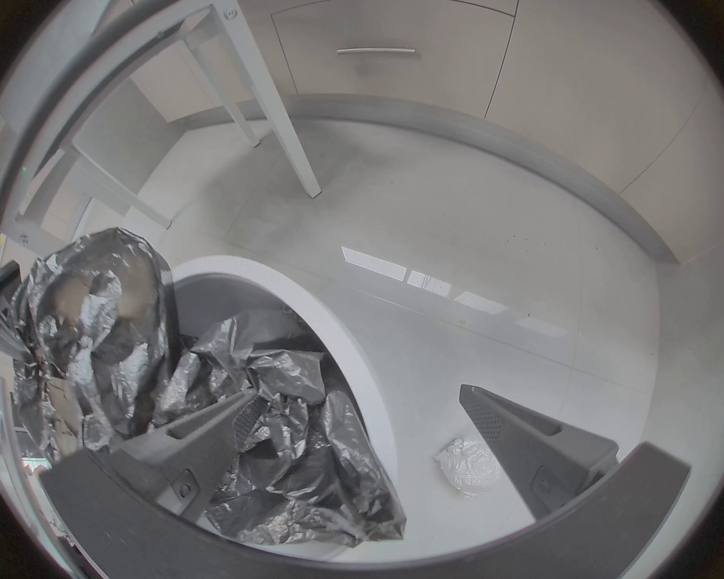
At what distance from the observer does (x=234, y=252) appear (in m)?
0.390

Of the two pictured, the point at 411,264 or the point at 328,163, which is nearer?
the point at 411,264

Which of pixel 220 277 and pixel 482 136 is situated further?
pixel 482 136

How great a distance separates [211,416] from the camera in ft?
0.176

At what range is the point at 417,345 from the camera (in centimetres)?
31.4

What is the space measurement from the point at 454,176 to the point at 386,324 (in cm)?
35.4

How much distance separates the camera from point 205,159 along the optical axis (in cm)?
51.1

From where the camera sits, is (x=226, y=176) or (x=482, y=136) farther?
(x=226, y=176)

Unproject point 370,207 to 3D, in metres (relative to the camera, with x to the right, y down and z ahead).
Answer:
(0.018, -0.161, 0.385)

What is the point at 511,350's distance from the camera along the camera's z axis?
0.964 ft

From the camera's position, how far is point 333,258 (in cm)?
36.4

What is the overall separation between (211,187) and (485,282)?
728mm

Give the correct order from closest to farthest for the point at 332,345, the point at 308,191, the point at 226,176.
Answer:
the point at 332,345
the point at 308,191
the point at 226,176

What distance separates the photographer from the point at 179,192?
19.06 inches

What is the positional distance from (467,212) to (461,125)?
0.775 ft

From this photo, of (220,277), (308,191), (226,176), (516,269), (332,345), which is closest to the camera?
(332,345)

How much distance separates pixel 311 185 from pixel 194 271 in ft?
1.095

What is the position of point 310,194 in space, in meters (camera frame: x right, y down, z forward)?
(-0.108, -0.199, 0.394)

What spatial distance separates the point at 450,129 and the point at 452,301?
0.424 meters

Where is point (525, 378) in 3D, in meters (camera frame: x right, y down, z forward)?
(0.286, 0.154, 0.278)

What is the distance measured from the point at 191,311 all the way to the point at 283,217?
0.322 m

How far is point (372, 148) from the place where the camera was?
43.2 cm

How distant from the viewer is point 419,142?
0.426m
